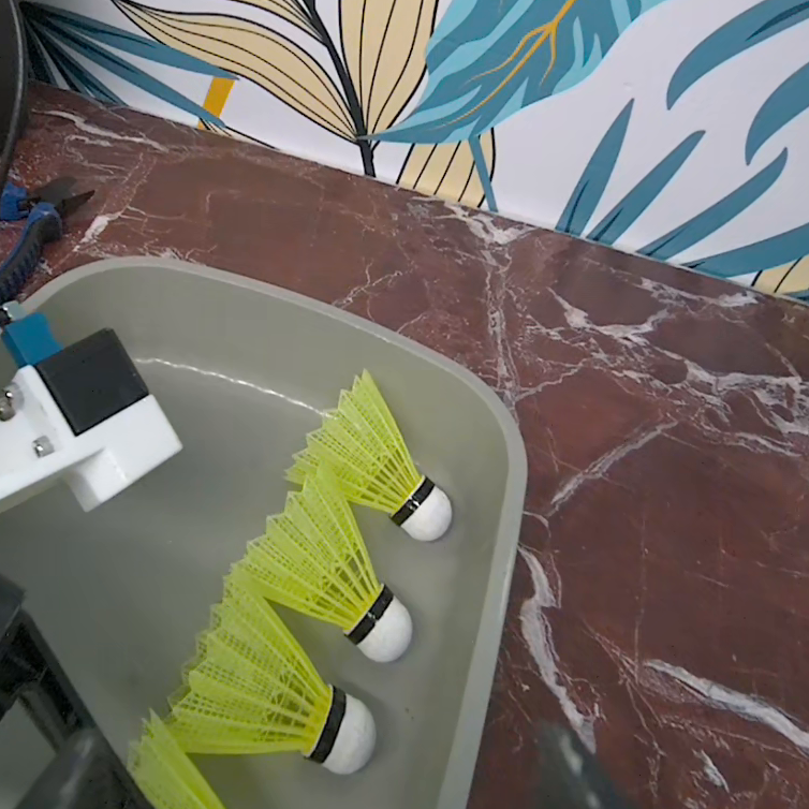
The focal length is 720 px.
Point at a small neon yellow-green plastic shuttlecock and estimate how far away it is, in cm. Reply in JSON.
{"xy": [253, 703], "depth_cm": 26.8}
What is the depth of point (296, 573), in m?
0.300
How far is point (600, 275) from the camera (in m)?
0.542
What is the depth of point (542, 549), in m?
0.369
